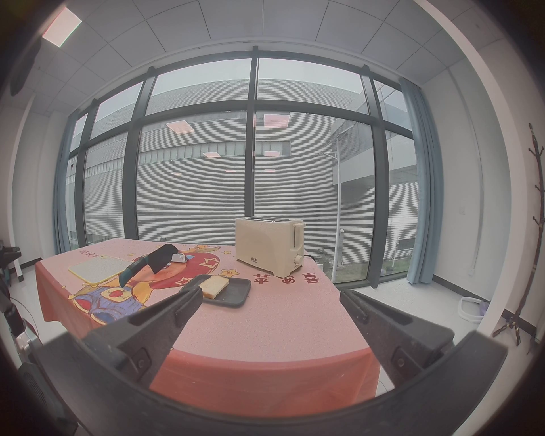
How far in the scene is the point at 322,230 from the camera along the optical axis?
1495 mm

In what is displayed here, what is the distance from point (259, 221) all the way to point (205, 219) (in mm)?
1209

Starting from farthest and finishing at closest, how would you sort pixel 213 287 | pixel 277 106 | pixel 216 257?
pixel 277 106 > pixel 216 257 > pixel 213 287

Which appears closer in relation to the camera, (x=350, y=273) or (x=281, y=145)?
(x=281, y=145)

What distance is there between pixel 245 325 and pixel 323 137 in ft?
5.406

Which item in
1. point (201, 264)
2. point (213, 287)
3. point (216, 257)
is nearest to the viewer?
point (213, 287)

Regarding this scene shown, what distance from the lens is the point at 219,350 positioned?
0.170 m

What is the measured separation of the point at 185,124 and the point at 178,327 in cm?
191.7

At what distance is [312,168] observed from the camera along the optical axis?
4.642 ft

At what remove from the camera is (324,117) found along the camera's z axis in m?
1.346

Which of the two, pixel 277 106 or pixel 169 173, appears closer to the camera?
pixel 277 106

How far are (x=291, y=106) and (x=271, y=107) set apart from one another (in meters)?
0.195

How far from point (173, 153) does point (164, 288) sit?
5.306 ft

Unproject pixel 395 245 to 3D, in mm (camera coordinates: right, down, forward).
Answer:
(1596, 344, 1566)

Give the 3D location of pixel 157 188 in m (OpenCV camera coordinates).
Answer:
(-1.303, -0.338, 1.418)

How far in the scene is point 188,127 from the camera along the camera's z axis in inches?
52.85

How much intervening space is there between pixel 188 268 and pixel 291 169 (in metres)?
1.250

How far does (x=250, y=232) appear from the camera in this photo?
484 millimetres

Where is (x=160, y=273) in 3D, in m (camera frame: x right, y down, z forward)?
(-0.354, 0.175, 0.388)

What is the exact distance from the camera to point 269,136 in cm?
136.4

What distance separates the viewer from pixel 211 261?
51.9cm

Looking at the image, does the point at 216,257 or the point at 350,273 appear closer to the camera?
the point at 216,257

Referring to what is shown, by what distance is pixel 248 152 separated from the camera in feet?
4.237
